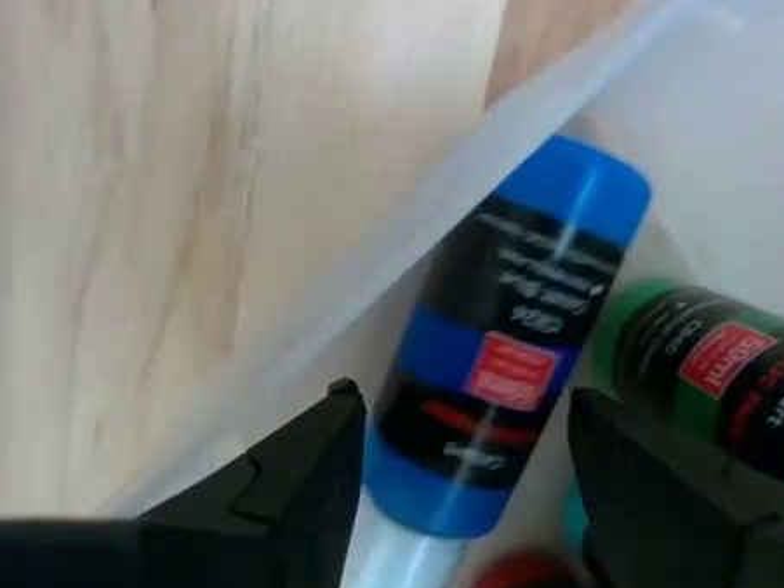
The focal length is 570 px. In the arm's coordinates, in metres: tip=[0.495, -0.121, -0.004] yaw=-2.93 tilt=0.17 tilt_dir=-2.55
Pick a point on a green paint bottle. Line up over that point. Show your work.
Green paint bottle: pixel (764, 397)
Going straight down, the gripper lands at: (472, 410)
Gap right in the picture ≈ 0.036 m
Gap up in the picture ≈ 0.015 m
Picture right, in the arm's axes = (cos(yaw), sin(yaw)) = (cos(-2.93), sin(-2.93)) = (-0.978, -0.210)
Picture up, in the arm's axes = (-sin(yaw), cos(yaw)) = (0.210, -0.978)
Move = gap right × picture right + gap up × picture up = 0.036 × (-0.978, -0.210) + 0.015 × (0.210, -0.978) = (-0.032, -0.022) m
New position = tip + move = (0.495, -0.121) + (-0.032, -0.022) = (0.463, -0.143) m
Distance to move = √((-0.032)² + (-0.022)²) = 0.039 m
Lined up before the move (within 0.02 m)? 0.039 ≥ 0.02, so no
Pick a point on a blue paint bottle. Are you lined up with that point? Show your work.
Blue paint bottle: pixel (506, 352)
Going straight down, the gripper lands at: (472, 410)
Gap right in the picture ≈ 0.002 m
Gap up in the picture ≈ 0.016 m
Picture right, in the arm's axes = (cos(yaw), sin(yaw)) = (cos(-2.93), sin(-2.93)) = (-0.978, -0.210)
Picture up, in the arm's axes = (-sin(yaw), cos(yaw)) = (0.210, -0.978)
Move = gap right × picture right + gap up × picture up = 0.002 × (-0.978, -0.210) + 0.016 × (0.210, -0.978) = (0.001, -0.016) m
New position = tip + move = (0.495, -0.121) + (0.001, -0.016) = (0.496, -0.137) m
Distance to move = √(0.001² + (-0.016)²) = 0.016 m
Lined up (within 0.02 m)? 0.016 < 0.02, so yes
